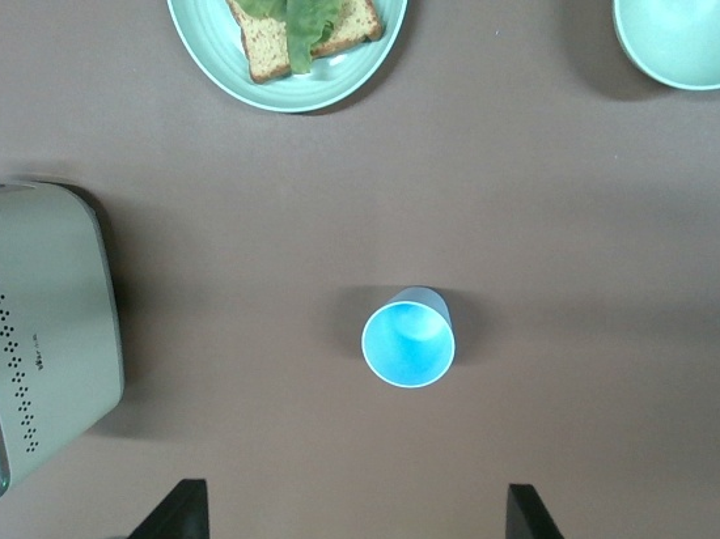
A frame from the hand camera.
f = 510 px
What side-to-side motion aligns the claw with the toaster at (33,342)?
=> Left 28.7 cm
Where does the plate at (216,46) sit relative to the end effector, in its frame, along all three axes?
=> Left 13.8 cm, up 27.0 cm, forward 28.8 cm
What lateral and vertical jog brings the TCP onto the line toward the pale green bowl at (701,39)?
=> Right 24.6 cm, up 25.5 cm
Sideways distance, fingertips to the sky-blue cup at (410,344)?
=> Right 2.9 cm
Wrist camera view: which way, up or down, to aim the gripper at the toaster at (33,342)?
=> Up
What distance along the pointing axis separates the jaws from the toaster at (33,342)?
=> Roughly 25.6 cm
